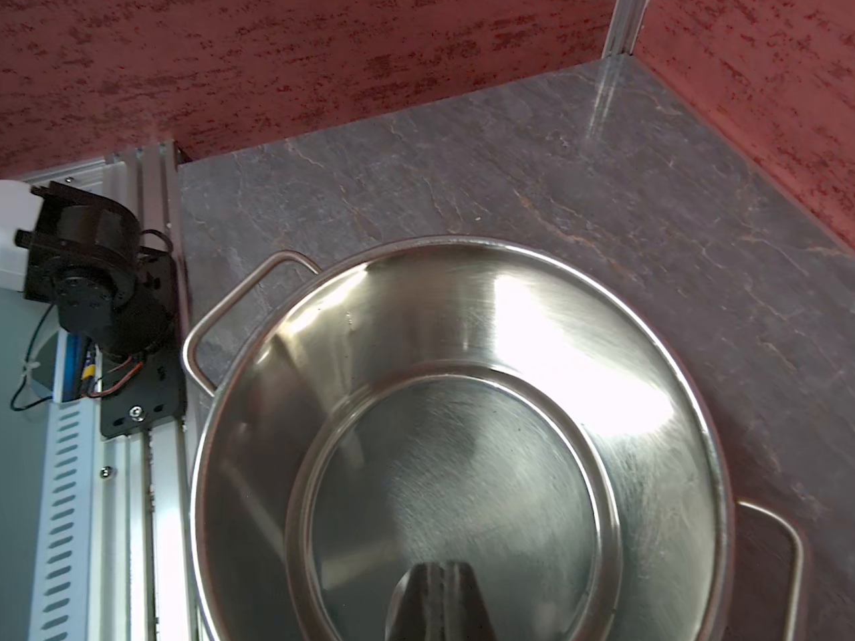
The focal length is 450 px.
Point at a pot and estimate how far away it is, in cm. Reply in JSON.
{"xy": [456, 407], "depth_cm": 41.5}
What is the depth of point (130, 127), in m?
0.60
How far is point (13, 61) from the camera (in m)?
0.51
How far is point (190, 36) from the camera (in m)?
0.55
